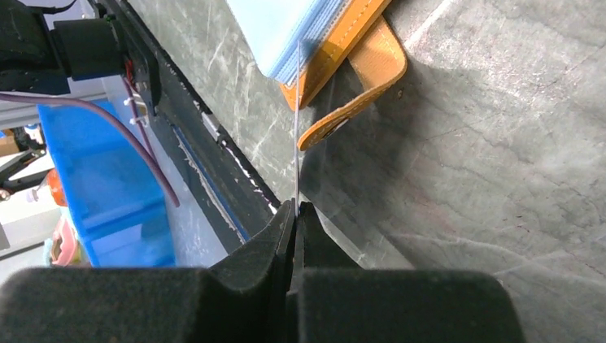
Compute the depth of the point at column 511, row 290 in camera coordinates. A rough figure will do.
Roughly 4 in.
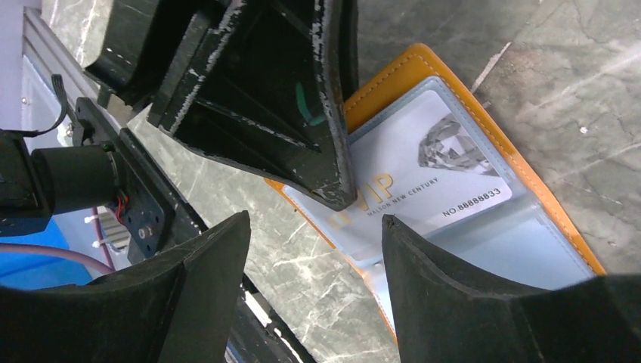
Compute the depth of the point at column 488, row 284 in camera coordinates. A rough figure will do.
Roughly 3 in.
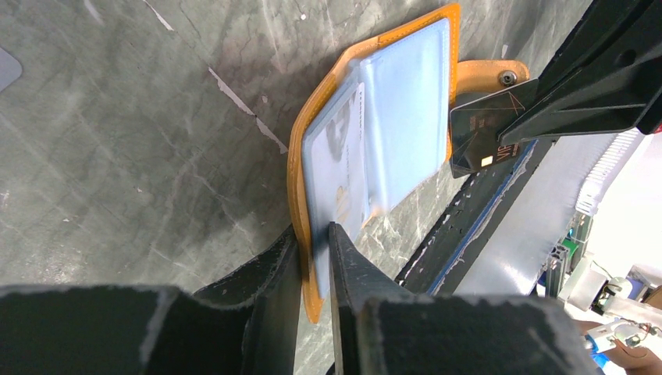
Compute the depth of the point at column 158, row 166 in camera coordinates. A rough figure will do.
Roughly 5 in.
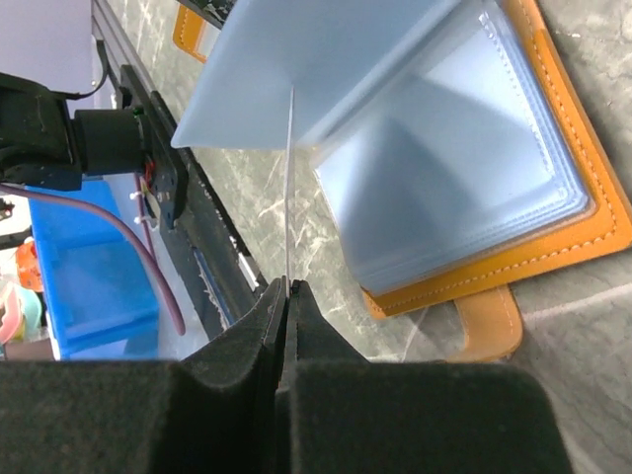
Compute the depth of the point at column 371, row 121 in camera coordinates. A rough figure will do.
Roughly 6 in.
